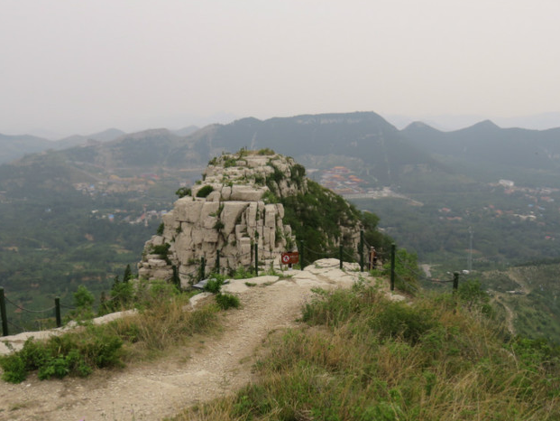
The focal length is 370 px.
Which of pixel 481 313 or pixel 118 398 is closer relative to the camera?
pixel 118 398

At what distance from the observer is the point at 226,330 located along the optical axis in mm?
7564

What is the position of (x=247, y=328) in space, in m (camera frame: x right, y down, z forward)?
(-0.68, 2.47, 7.73)

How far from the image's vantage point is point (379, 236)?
36.6 metres

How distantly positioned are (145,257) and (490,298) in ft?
64.2

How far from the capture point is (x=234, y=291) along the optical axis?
9920mm

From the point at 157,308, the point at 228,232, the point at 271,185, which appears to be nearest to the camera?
the point at 157,308

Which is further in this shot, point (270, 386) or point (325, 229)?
point (325, 229)

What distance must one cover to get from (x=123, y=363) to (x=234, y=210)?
52.7 ft

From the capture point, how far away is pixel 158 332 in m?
6.72

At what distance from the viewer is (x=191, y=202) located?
75.2ft

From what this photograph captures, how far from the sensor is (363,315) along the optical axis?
732 cm

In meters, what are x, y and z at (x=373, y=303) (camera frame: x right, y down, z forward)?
(1.98, 1.96, 7.96)

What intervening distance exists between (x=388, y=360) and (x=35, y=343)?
5.45m

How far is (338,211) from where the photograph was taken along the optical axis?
36.3 metres

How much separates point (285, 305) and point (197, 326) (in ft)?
8.26

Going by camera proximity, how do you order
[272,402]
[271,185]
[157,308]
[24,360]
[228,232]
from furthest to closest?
[271,185]
[228,232]
[157,308]
[24,360]
[272,402]

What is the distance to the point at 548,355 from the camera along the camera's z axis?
21.3 feet

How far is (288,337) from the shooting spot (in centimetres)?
617

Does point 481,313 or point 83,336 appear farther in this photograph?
point 481,313

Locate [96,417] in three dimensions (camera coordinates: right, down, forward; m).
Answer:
(-2.26, 2.54, 4.43)

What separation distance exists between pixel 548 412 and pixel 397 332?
2.42 metres

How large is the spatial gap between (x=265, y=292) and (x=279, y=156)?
1085 inches
